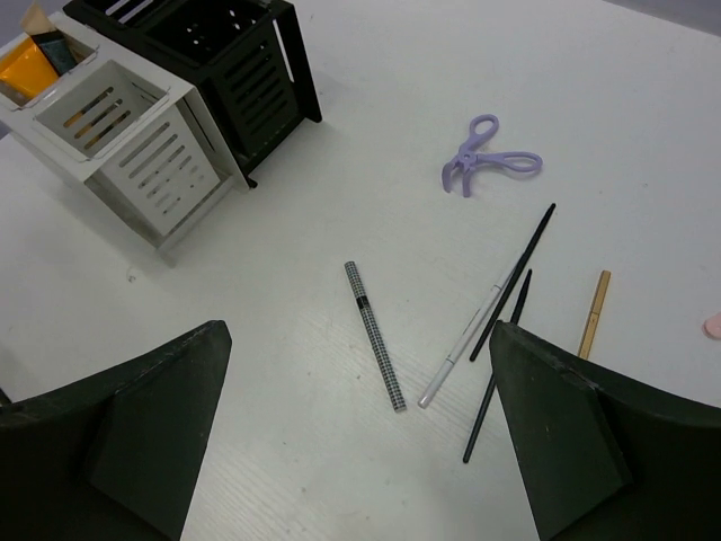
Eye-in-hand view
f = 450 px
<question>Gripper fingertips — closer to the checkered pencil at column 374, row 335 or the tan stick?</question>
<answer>checkered pencil</answer>
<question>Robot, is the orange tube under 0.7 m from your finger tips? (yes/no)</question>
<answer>Yes.</answer>
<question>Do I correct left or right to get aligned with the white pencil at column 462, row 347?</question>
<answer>right</answer>
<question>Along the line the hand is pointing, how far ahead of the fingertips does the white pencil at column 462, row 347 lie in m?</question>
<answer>0.096</answer>
